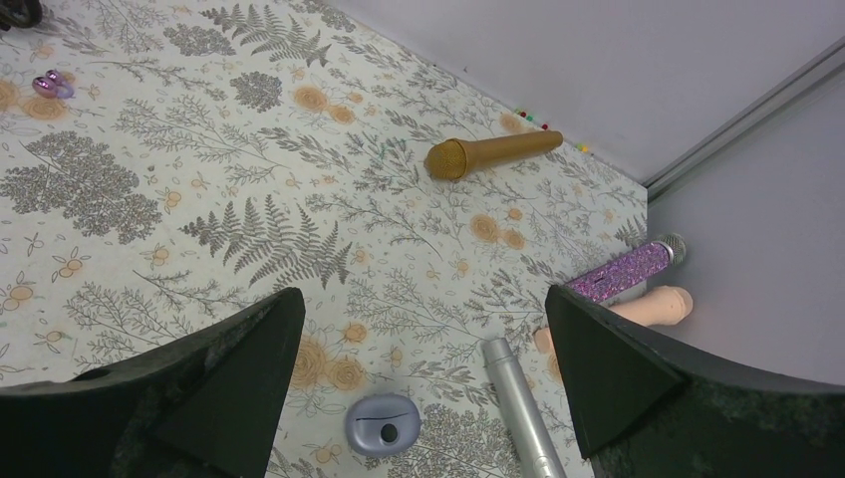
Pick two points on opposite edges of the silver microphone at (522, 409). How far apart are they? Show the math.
Real size ≈ 3.5 cm
Edges: (502, 418), (536, 404)
Size in the image = √((536 - 502)² + (418 - 404)²) = 37 px
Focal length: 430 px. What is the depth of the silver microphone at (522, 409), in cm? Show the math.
Distance = focal length × real size / size in the image = 430 × 3.5 / 37 = 40.7 cm
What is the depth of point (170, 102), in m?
0.446
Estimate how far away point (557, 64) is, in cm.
60.7
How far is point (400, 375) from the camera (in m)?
0.402
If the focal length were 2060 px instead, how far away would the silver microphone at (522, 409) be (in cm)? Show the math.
Distance = focal length × real size / size in the image = 2060 × 3.5 / 37 = 194.9 cm
